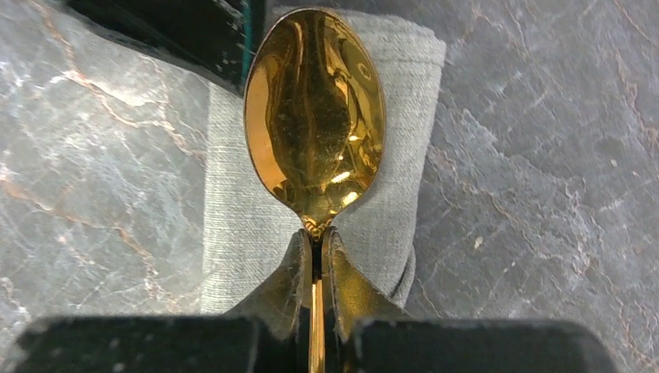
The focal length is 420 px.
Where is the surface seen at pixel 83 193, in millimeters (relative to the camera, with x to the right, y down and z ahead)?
(-103, 3, 171)

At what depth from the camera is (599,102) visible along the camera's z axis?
19.2 cm

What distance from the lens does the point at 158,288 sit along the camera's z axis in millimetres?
178

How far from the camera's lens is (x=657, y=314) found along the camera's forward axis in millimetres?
204

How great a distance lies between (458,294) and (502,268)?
24 millimetres

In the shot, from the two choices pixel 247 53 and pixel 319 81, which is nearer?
pixel 319 81

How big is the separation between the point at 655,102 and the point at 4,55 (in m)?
0.284

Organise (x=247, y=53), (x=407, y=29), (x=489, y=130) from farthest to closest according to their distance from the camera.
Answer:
(x=489, y=130)
(x=407, y=29)
(x=247, y=53)

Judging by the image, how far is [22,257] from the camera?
17.1 cm

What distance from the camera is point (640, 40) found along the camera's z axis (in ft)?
0.627

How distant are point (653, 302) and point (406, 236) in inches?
5.19

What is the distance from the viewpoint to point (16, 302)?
172 mm

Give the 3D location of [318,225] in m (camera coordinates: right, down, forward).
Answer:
(-0.003, 0.012, 0.128)

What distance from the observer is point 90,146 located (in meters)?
0.170

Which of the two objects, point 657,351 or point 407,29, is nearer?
point 407,29

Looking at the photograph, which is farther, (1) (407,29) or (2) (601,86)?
(2) (601,86)

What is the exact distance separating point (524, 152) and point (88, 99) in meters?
0.190

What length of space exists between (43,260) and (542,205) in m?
0.222

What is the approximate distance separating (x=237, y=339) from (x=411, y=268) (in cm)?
16.3

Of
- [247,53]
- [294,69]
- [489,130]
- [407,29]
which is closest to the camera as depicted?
[294,69]

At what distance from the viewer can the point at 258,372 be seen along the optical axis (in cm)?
3.8

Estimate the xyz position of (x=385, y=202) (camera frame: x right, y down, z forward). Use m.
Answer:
(0.024, 0.007, 0.178)

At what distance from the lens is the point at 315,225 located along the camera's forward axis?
12.8cm
